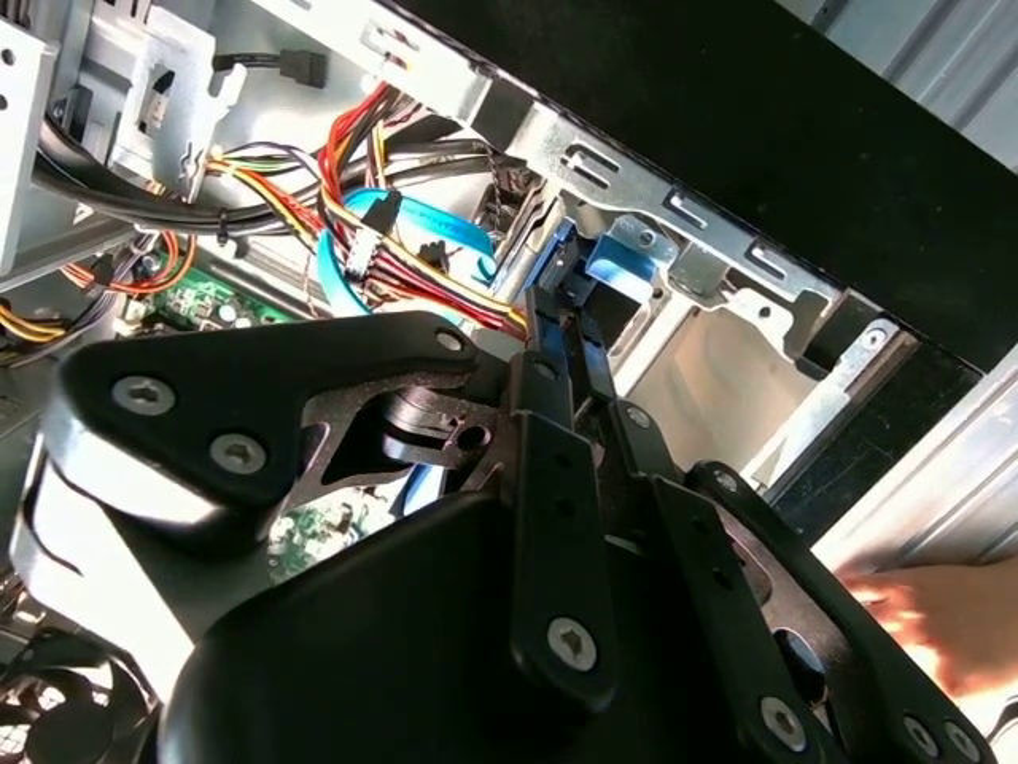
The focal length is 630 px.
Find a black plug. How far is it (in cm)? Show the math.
Location: (306, 67)
Opposite edges: (279, 65), (326, 71)
Apparent size = sqrt((326 - 279)^2 + (71 - 65)^2) = 47 px
True size ≈ 2.0 cm
Depth = focal length * true size / apparent size = 630 * 2.0 / 47 = 26.8 cm
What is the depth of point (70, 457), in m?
0.068
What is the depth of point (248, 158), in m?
0.277
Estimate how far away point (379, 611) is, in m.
0.067
